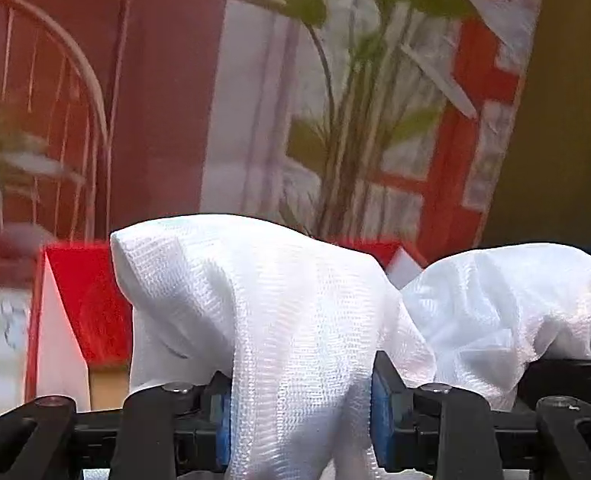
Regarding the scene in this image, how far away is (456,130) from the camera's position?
69.0cm

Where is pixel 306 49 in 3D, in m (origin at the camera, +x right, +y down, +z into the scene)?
(0.012, -0.206, 0.605)

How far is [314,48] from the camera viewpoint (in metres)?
0.605

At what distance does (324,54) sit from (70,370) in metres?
0.423

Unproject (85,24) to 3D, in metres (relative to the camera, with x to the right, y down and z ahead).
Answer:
(-0.217, -0.220, 0.538)

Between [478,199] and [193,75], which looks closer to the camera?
[193,75]

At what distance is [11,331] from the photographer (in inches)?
18.97

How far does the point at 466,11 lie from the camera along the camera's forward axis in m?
0.622

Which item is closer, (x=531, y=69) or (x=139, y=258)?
(x=139, y=258)

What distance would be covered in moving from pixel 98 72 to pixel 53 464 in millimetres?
556

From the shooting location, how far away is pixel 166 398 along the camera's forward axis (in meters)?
0.100

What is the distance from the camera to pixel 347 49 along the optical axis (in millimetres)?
615

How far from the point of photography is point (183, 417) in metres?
0.097

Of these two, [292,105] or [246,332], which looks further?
[292,105]

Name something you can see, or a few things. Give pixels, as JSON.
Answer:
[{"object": "white mesh cloth", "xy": [263, 307]}]

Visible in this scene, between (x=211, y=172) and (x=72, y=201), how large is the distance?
0.531 ft

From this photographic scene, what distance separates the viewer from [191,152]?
62.6cm

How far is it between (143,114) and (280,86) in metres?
0.152
